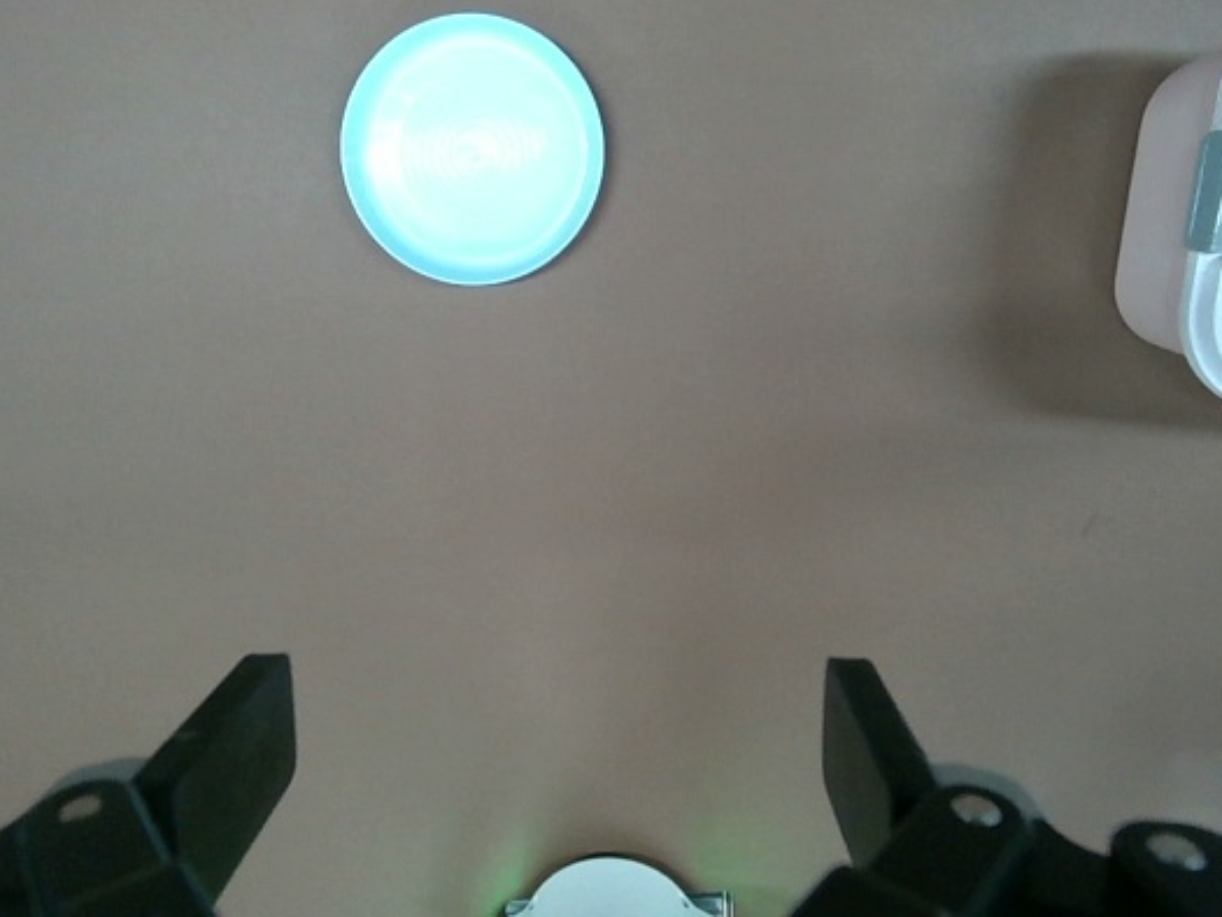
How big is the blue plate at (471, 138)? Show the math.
Real size ≈ 18.4 cm
Opposite edges: (378, 54), (567, 243)
Size in the image = √((567 − 378)² + (243 − 54)²) = 267 px
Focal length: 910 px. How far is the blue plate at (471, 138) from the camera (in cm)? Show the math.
Distance from the camera = focal length × real size / size in the image = 910 × 18.4 / 267 = 62.7 cm
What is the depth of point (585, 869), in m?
0.727
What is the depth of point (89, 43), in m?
0.643
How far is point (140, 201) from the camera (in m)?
0.661
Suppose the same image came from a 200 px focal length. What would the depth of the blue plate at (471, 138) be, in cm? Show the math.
Distance from the camera = focal length × real size / size in the image = 200 × 18.4 / 267 = 13.8 cm
